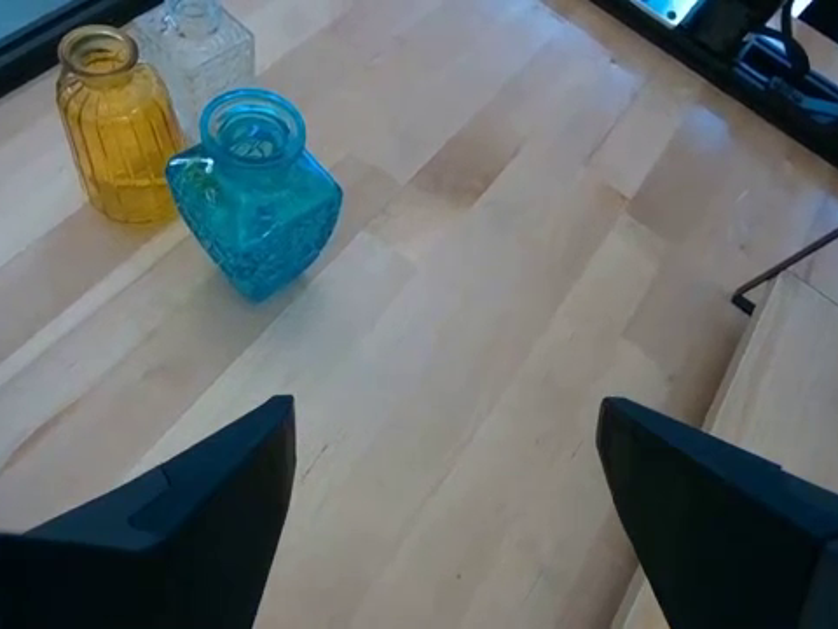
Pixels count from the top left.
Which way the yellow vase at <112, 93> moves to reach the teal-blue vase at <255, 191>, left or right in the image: right.
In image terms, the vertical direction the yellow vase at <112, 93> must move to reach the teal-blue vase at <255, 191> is down.
